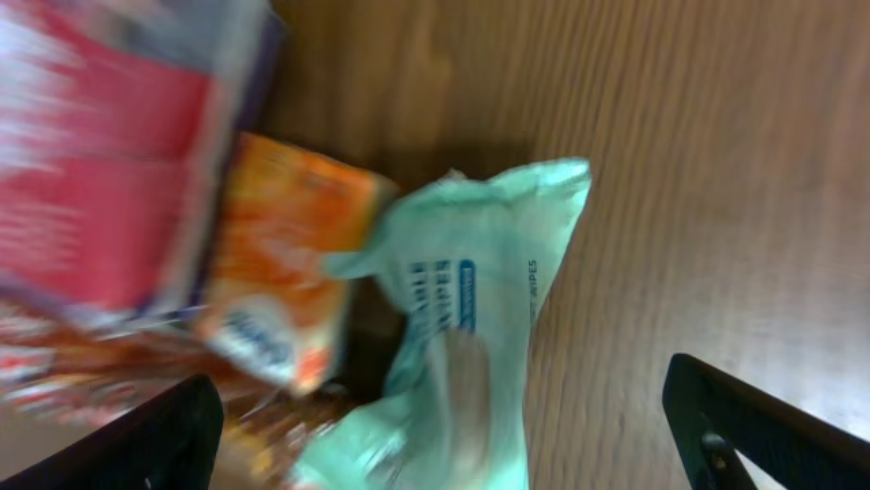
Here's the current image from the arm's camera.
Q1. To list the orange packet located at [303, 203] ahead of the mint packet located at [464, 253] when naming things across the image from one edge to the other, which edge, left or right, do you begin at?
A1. Left

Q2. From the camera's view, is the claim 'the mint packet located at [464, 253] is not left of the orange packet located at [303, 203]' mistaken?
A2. No

